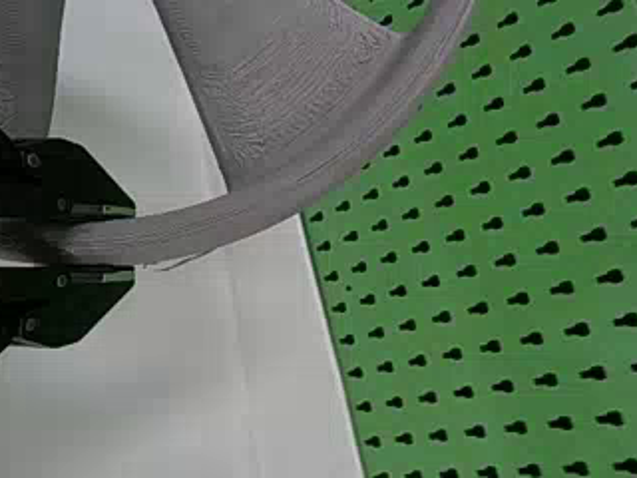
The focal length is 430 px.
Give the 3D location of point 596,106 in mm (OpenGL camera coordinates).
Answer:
(329, 157, -516)

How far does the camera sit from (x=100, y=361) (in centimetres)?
35.5

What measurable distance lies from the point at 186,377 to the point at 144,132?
0.274m

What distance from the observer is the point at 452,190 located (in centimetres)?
59.0

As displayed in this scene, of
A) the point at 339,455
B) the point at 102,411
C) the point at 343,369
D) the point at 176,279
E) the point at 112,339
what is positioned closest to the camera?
the point at 102,411

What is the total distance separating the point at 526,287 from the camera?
533 mm

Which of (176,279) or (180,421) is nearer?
(180,421)

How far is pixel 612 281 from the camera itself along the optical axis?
49.2cm

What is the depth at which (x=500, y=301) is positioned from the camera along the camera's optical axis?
54.7 centimetres

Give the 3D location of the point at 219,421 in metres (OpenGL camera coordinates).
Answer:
(-0.102, -0.188, -0.438)

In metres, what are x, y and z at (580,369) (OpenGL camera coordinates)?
(0.301, -0.150, -0.497)

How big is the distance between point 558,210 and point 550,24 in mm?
233

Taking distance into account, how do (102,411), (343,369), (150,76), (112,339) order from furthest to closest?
(343,369), (150,76), (112,339), (102,411)

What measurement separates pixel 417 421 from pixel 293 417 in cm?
17.8

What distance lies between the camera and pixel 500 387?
543 mm

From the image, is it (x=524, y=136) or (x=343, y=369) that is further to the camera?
(x=343, y=369)

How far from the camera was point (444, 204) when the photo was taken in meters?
0.600

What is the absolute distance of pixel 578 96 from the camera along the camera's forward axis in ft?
1.705

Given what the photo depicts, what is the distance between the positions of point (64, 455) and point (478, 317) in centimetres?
47.2

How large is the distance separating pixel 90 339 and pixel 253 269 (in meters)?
0.237

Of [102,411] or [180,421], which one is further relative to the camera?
[180,421]

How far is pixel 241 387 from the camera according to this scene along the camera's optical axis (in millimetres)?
477

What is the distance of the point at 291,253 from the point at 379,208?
0.148 m
